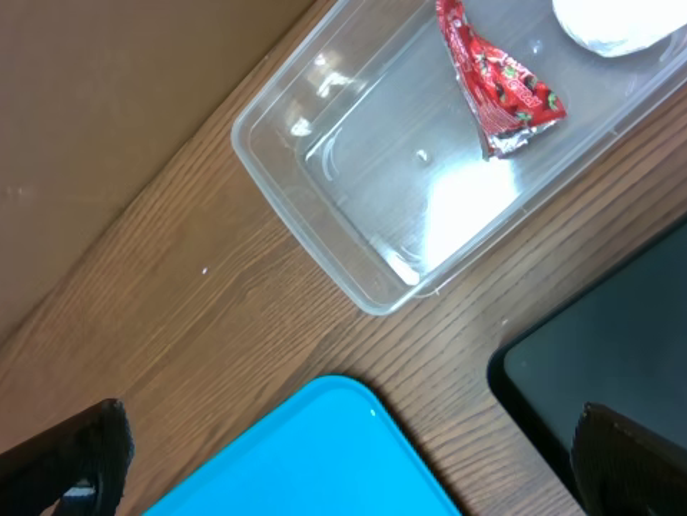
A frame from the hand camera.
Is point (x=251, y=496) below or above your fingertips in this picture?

below

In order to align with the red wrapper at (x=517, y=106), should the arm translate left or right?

right

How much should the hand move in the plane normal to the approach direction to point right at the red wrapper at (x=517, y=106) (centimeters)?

right by 12.8 and up by 2.8

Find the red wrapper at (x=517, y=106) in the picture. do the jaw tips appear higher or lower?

lower

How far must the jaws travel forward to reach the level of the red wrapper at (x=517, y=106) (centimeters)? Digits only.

30.4

